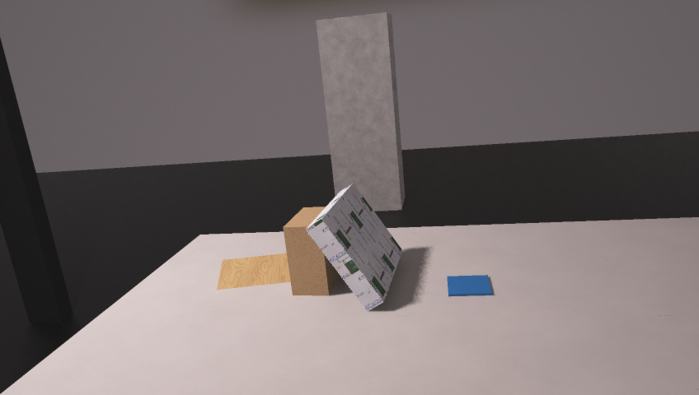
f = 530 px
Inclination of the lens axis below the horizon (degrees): 16 deg
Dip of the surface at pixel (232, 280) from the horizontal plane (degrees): 19 deg
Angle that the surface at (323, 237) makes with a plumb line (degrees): 0 deg
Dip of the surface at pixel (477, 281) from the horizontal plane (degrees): 0 deg
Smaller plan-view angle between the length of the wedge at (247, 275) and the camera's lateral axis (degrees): 2 deg
